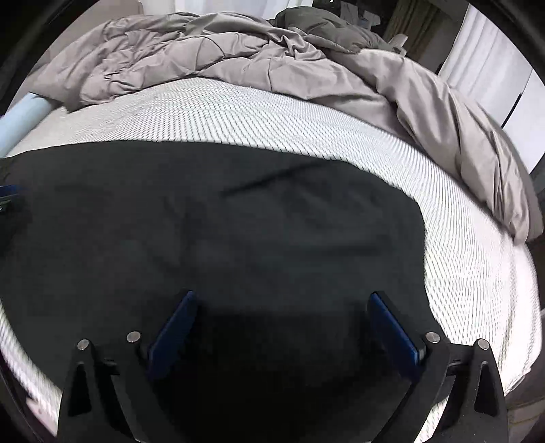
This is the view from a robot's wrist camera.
Operator: Point (x=224, y=75) is how far from the camera?
Robot: 44.9 cm
Operator: At what distance from the camera does point (x=383, y=76) appear?
Robot: 39.1 cm
Operator: How far is it from point (x=358, y=63) over to point (x=224, y=75)?
Robot: 38.0 cm
Operator: What's the camera depth reading for point (x=404, y=93)?
Robot: 37.3 cm
